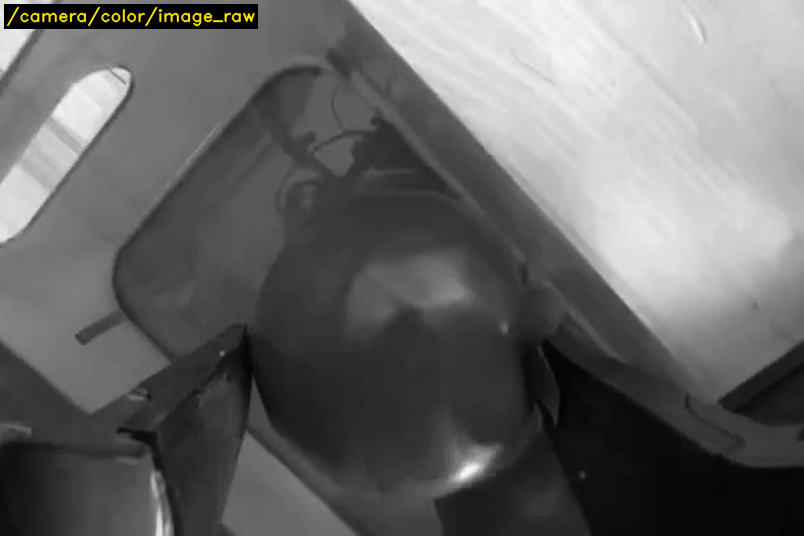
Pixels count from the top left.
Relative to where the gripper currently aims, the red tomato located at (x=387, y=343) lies 0.2 in left and 0.5 in up.
